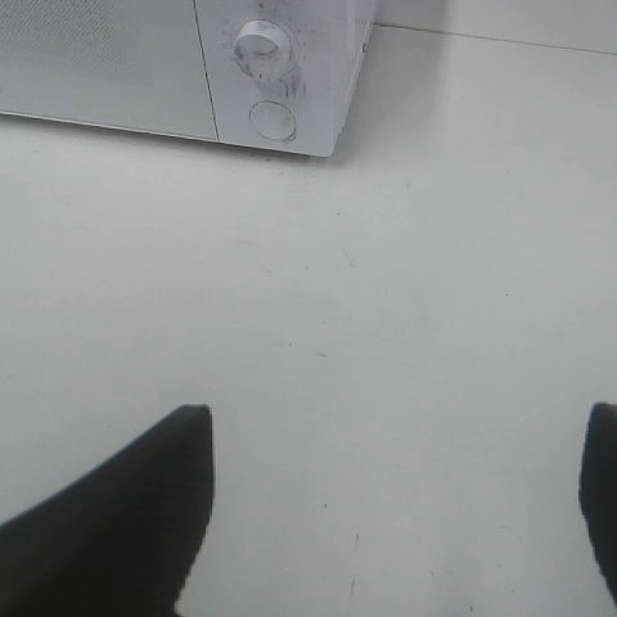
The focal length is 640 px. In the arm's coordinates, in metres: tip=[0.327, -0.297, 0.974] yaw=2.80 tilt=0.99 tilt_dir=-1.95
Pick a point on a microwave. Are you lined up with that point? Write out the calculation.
Microwave: at (256, 73)
Where the gripper would land if it went straight down: below the picture
Offset right in the picture ≈ -0.084 m
Offset up in the picture ≈ 0.333 m
Picture right, in the arm's axes = (cos(yaw), sin(yaw)) = (cos(2.80), sin(2.80)) = (-0.942, 0.335)
Picture up, in the arm's axes = (-sin(yaw), cos(yaw)) = (-0.335, -0.942)
Move = offset right × picture right + offset up × picture up = -0.084 × (-0.942, 0.335) + 0.333 × (-0.335, -0.942) = (-0.032, -0.342) m
Goal = tip + move = (0.327, -0.297) + (-0.032, -0.342) = (0.295, -0.639) m
Length of the move = √((-0.032)² + (-0.342)²) = 0.343 m
Lined up (within 0.02 m)? 0.343 ≥ 0.02, so no
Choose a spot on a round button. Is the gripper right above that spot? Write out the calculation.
Round button: at (274, 121)
Where the gripper would land if it went straight down: below the picture
Offset right in the picture ≈ -0.077 m
Offset up in the picture ≈ 0.346 m
Picture right, in the arm's axes = (cos(yaw), sin(yaw)) = (cos(2.80), sin(2.80)) = (-0.942, 0.335)
Picture up, in the arm's axes = (-sin(yaw), cos(yaw)) = (-0.335, -0.942)
Move = offset right × picture right + offset up × picture up = -0.077 × (-0.942, 0.335) + 0.346 × (-0.335, -0.942) = (-0.043, -0.352) m
Goal = tip + move = (0.327, -0.297) + (-0.043, -0.352) = (0.284, -0.649) m
Length of the move = √((-0.043)² + (-0.352)²) = 0.355 m
Lined up (within 0.02 m)? 0.355 ≥ 0.02, so no
